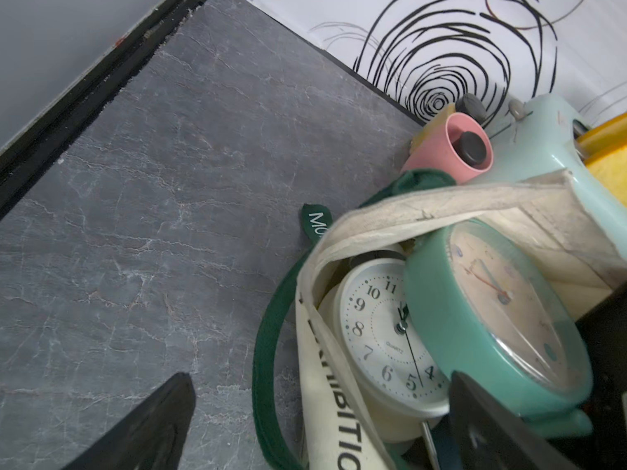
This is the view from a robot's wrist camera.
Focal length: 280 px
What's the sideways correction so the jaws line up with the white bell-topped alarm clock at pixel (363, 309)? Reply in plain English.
The side-to-side move that centers the gripper on the white bell-topped alarm clock at pixel (363, 309) is 0.027m right.
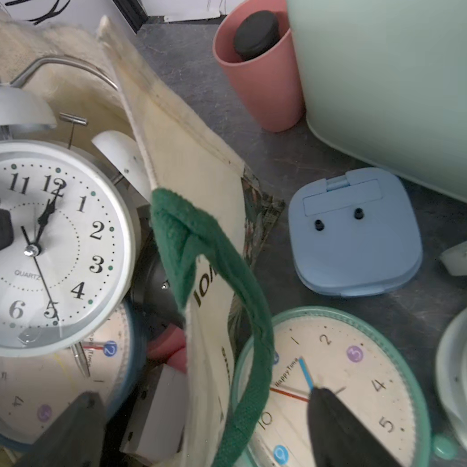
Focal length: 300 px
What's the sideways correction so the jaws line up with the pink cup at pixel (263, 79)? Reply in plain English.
The side-to-side move that centers the gripper on the pink cup at pixel (263, 79) is 0.049m right.
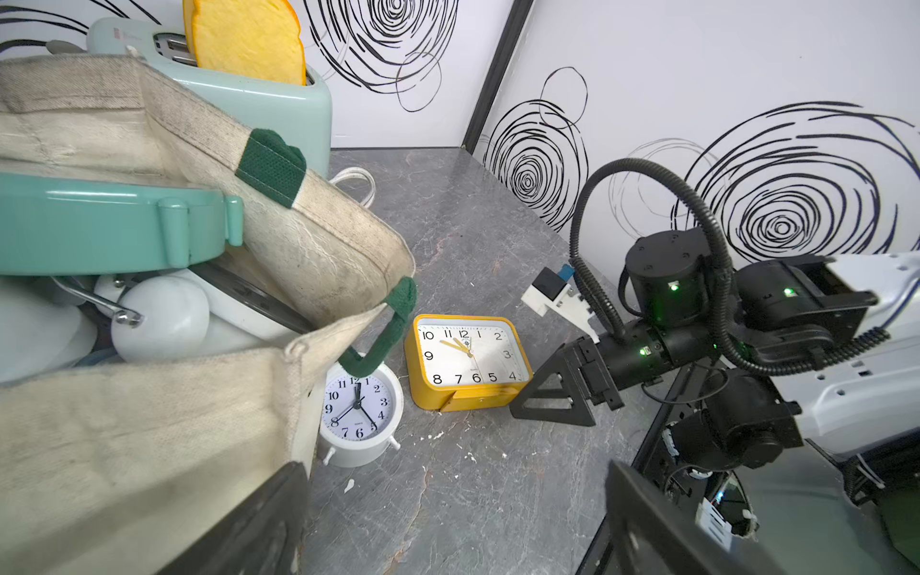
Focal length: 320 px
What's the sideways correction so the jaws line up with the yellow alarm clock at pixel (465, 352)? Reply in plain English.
The side-to-side move that centers the gripper on the yellow alarm clock at pixel (465, 352) is 0.010m right.
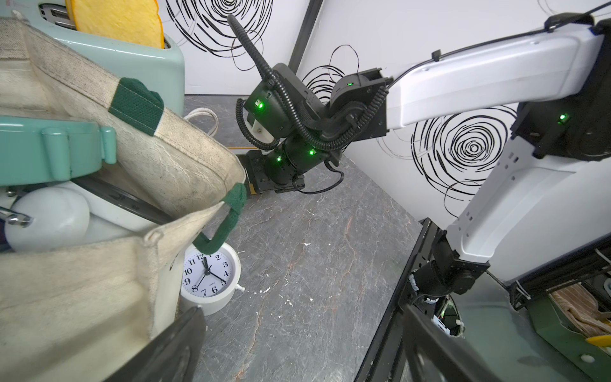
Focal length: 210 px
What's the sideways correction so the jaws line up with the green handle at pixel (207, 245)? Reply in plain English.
The side-to-side move that centers the gripper on the green handle at pixel (207, 245) is 0.097m left.
